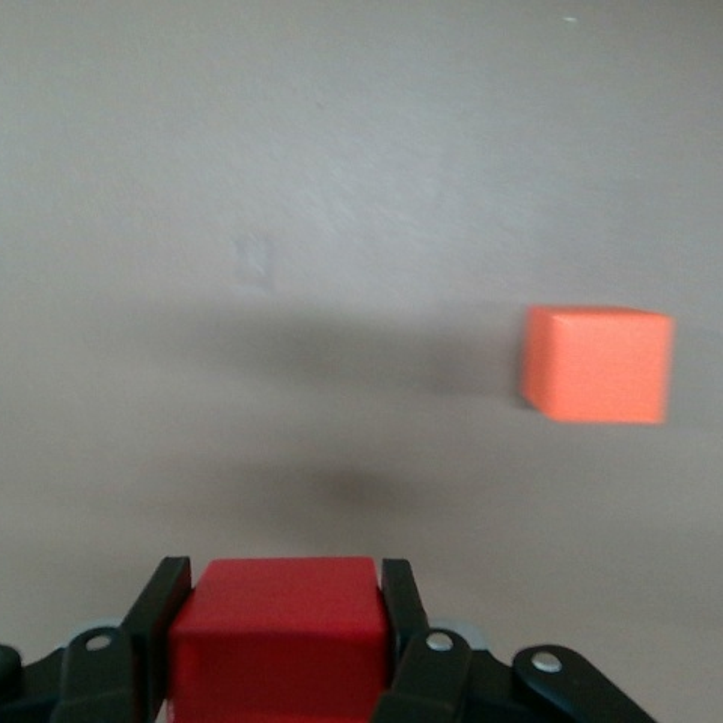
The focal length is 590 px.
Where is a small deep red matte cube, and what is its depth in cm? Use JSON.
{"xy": [277, 640], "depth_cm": 12.2}
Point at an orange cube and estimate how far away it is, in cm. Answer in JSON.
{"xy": [595, 360], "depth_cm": 26.1}
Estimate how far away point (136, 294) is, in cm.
32.2
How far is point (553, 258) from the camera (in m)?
0.301
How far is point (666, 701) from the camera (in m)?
0.339
